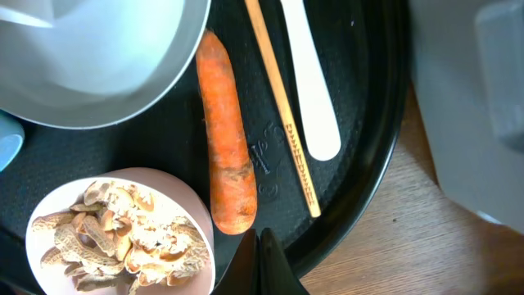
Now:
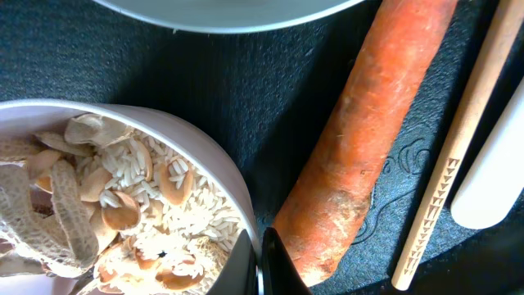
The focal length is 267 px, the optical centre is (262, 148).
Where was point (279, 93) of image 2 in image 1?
[182, 131]
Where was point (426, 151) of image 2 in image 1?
[277, 126]
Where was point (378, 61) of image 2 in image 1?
[207, 98]
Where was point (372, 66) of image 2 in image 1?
[206, 101]
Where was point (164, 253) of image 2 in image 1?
[159, 243]
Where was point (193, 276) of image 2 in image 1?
[183, 250]
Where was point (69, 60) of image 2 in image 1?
[73, 160]
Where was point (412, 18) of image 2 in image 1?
[207, 74]
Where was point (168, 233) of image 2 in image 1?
[154, 230]
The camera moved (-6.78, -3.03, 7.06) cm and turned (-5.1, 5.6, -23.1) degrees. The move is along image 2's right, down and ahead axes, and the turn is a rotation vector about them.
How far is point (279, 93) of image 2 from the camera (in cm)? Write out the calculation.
In image 1: (182, 131)
Lens distortion: small
With the camera's turn undone = (182, 131) rotated by (5.1, -5.6, 23.1) degrees = (171, 70)
Shift in x = 171 - 279 = -108 px
Pixels from centre = 171 - 262 = -91 px
Depth = (focal length * move right - pixels from centre * move ahead) / shift = (267 * (-6.78) - (-91) * 7.06) / (-108) = (-1810.26 - (-642.46)) / (-108) = -1167.8 / (-108) = 10.8 cm
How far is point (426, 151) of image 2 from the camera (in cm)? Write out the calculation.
In image 1: (277, 126)
Lens distortion: small
With the camera's turn undone = (277, 126) rotated by (5.1, -5.6, 23.1) degrees = (264, 105)
Shift in x = 264 - 426 = -162 px
Pixels from centre = 264 - 262 = 2 px
Depth = (focal length * move right - pixels from centre * move ahead) / shift = (267 * (-6.78) - 2 * 7.06) / (-162) = (-1810.26 - 14.12) / (-162) = -1824.38 / (-162) = 11.3 cm
